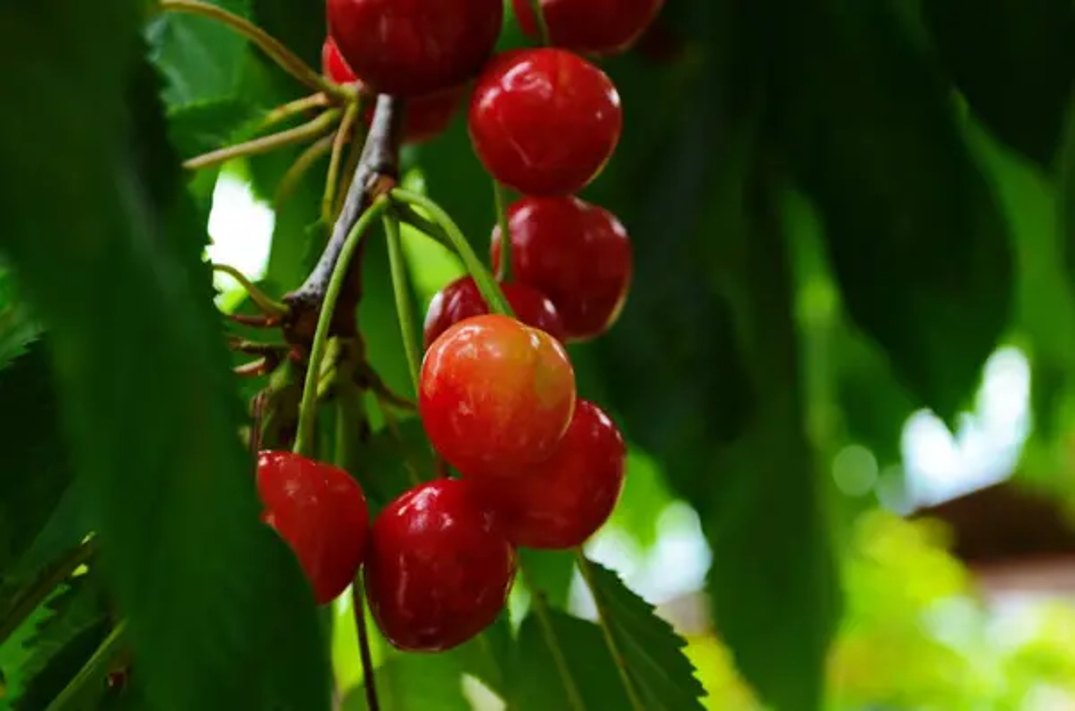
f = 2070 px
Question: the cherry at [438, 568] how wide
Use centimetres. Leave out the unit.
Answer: 2

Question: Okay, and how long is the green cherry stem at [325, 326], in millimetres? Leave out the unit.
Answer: 33

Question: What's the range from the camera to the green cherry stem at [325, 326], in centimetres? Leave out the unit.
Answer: 25

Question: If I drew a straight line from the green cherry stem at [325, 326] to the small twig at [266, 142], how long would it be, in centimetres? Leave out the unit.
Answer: 6

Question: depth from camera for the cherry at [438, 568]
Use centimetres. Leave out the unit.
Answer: 26

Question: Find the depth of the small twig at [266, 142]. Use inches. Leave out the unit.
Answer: 12

